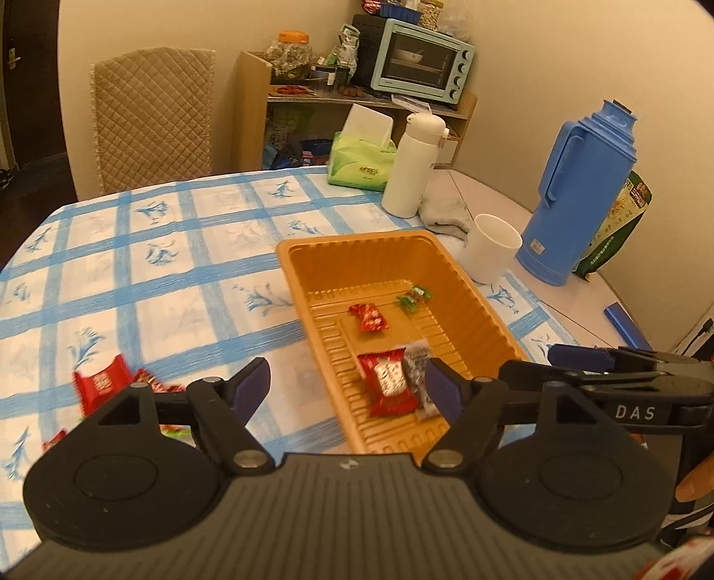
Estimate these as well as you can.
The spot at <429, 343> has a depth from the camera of 15.4 in.
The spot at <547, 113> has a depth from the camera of 37.0 in.
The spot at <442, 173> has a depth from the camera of 31.7 in.
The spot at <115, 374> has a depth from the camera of 9.9 in.
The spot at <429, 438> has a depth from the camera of 11.9 in.
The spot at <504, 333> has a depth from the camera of 13.3 in.
